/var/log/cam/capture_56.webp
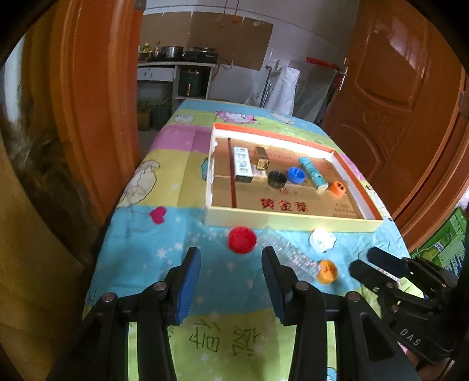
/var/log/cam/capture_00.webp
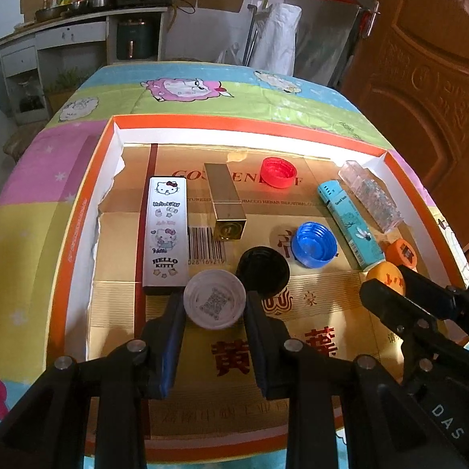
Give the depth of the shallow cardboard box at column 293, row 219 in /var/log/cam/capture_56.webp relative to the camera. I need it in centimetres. about 20.0 centimetres
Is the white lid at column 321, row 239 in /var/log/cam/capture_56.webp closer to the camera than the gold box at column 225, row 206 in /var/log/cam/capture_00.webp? no
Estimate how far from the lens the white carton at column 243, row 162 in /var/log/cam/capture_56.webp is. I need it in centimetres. about 27.5 centimetres
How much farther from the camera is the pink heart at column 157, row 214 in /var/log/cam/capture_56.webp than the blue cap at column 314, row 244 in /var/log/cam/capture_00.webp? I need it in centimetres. 4.5 centimetres
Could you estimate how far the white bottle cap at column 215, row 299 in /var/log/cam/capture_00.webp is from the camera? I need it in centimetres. about 12.2 centimetres
